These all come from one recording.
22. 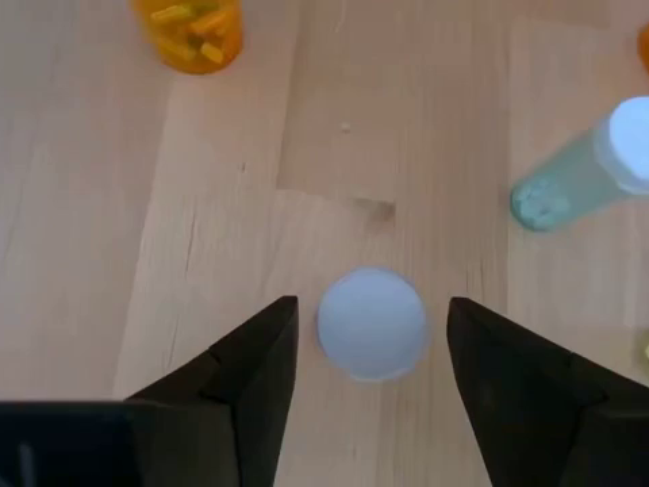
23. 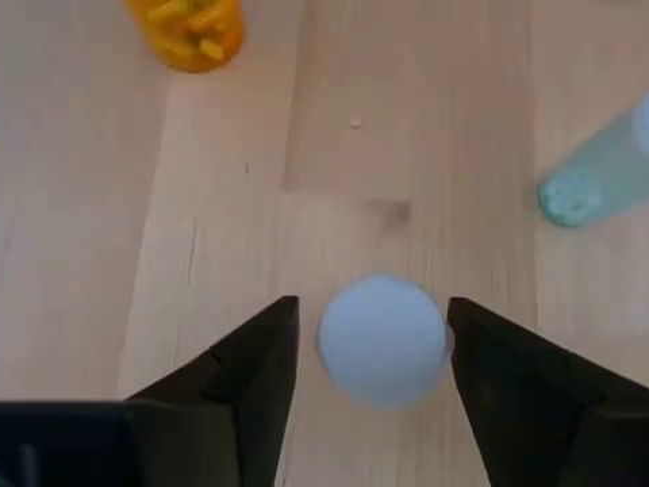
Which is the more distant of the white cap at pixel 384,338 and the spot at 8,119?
spot at 8,119
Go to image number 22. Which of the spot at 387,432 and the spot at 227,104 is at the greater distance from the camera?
spot at 227,104
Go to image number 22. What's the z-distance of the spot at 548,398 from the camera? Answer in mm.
62
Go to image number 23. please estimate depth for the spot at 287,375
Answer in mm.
96
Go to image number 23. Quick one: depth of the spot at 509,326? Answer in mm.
88
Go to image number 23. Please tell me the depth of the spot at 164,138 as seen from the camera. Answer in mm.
160
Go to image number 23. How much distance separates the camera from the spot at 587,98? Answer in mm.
170
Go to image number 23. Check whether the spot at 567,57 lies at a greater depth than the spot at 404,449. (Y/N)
Y
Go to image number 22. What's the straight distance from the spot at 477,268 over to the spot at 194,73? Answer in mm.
136
